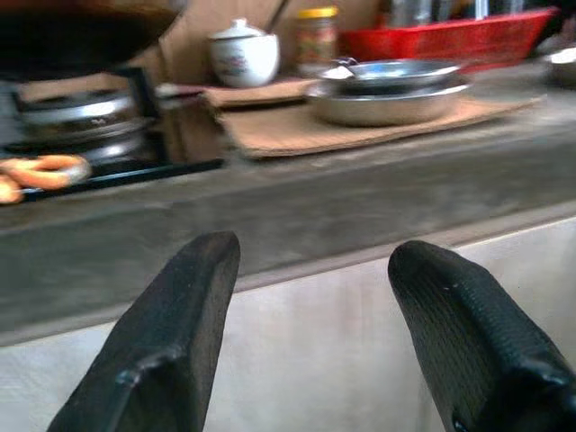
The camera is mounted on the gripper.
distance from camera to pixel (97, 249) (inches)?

10.4

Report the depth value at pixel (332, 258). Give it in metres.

0.323

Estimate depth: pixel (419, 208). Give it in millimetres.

319

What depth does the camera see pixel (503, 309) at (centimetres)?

6.4

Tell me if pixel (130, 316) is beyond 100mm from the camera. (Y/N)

N.

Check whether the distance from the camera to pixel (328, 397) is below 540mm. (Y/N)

Y.

